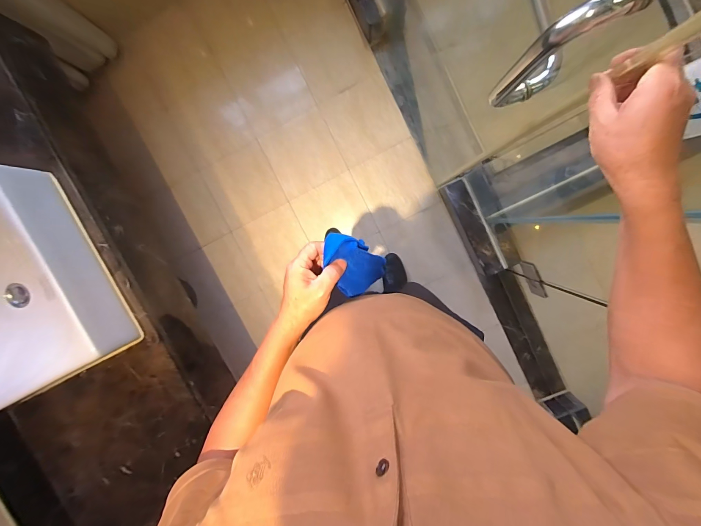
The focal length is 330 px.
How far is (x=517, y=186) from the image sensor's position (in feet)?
4.431

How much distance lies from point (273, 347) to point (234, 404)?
0.094 m

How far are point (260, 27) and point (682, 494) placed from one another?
170.6cm

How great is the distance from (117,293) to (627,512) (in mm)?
940

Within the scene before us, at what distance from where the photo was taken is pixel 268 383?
0.456 m

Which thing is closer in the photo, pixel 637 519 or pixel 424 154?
pixel 637 519

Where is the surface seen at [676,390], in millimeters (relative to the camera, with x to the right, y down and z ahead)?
(299, 117, 299)

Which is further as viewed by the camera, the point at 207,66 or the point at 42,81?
the point at 207,66

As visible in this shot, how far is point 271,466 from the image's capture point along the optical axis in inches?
9.92

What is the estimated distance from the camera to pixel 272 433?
28.5cm

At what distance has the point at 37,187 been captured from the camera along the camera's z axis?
27.62 inches

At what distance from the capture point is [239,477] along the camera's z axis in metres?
0.264

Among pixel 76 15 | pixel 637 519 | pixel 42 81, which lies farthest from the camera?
pixel 76 15

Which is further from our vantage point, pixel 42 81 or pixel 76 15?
pixel 76 15

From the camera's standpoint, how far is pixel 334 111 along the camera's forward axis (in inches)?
53.73

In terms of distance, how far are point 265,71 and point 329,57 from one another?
0.279 meters

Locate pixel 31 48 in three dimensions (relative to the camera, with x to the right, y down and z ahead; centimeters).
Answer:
(-81.8, -55.1, 83.7)

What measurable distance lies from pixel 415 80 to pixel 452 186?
477 millimetres

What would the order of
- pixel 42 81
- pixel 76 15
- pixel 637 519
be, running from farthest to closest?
pixel 76 15 > pixel 42 81 > pixel 637 519

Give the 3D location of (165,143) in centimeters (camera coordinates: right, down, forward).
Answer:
(-78.1, -50.5, 137.9)

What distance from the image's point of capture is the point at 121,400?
2.849ft

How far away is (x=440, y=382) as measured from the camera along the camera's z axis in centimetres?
29.2

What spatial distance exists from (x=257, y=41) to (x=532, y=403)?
5.220 ft
